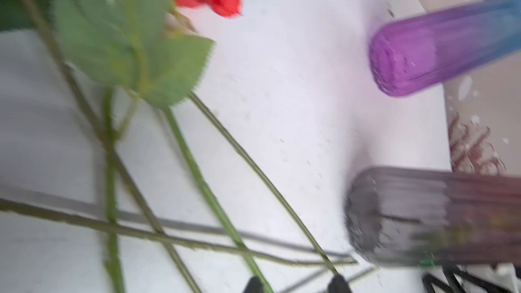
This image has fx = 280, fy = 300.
### Suppose a fan blew on the purple-blue vase from the side that faces the centre of the picture. Which way would it get pushed, right or left?
right

### Which sideways direction, right or left, would bring the gripper nearer to the purple-blue vase as the camera sees it?
right

